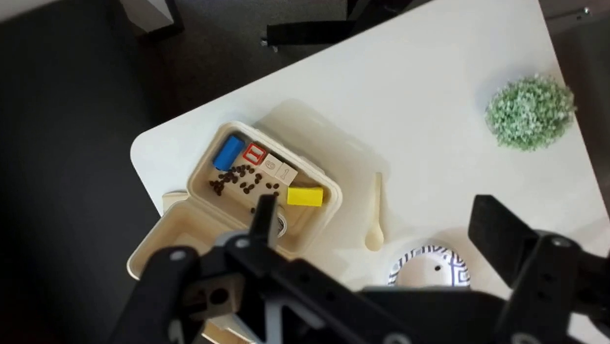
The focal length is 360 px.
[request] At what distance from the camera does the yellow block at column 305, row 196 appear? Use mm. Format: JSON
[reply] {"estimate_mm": 619}
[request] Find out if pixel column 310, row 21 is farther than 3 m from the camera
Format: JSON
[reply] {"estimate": false}
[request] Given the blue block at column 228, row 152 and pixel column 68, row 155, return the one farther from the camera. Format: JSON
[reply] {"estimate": "pixel column 68, row 155"}
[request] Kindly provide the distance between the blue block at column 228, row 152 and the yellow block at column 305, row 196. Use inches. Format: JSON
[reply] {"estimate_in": 6}
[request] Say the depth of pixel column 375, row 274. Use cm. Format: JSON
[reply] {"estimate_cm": 68}
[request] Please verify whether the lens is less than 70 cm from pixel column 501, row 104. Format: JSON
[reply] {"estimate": true}
